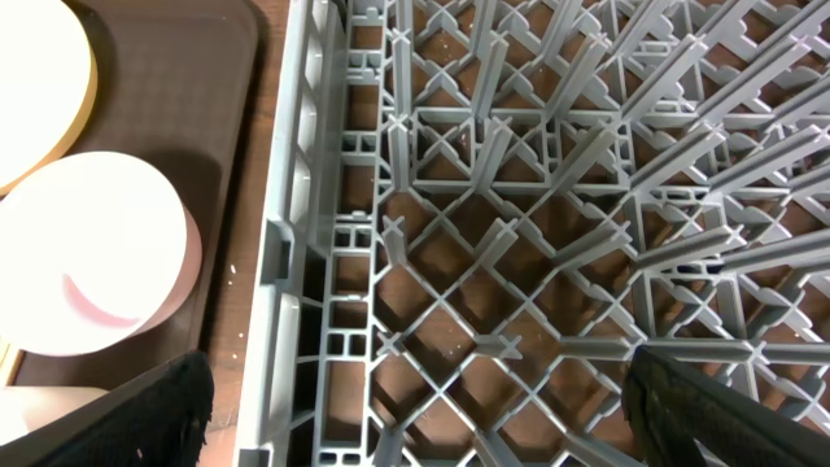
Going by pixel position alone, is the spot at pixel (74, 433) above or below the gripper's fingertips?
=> below
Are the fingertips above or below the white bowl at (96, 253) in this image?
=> below
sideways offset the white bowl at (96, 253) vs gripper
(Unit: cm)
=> 21.3 to the left
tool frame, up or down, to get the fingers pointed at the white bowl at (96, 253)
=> down
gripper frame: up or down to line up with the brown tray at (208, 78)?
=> up
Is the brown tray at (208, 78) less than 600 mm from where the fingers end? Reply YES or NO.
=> YES
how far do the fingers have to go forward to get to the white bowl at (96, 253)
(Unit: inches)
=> 6.9
